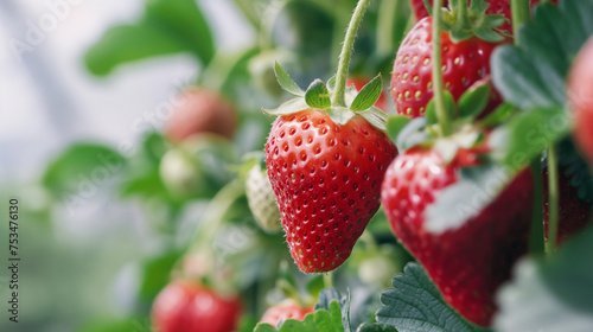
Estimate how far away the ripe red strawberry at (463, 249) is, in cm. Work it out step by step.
Endpoints: (415, 147), (487, 326)
Real size ≈ 4.0 cm
Apparent size = √((487 - 415)² + (326 - 147)²) = 193 px
Focal length ≈ 970 px
Depth = focal length · real size / apparent size = 970 · 4.0 / 193 = 20.1 cm
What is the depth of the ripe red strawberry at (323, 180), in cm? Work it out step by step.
Endpoints: (320, 110), (320, 272)
Real size ≈ 4.1 cm
Apparent size = 272 - 110 = 162 px
Depth = focal length · real size / apparent size = 970 · 4.1 / 162 = 24.5 cm
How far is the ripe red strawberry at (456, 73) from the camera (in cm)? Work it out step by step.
Endpoints: (391, 95), (500, 96)
Real size ≈ 2.6 cm
Apparent size = √((500 - 391)² + (96 - 95)²) = 109 px
Depth = focal length · real size / apparent size = 970 · 2.6 / 109 = 23.1 cm
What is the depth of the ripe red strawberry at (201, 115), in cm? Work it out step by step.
Endpoints: (165, 120), (238, 120)
Real size ≈ 4.6 cm
Apparent size = 238 - 165 = 73 px
Depth = focal length · real size / apparent size = 970 · 4.6 / 73 = 61.1 cm
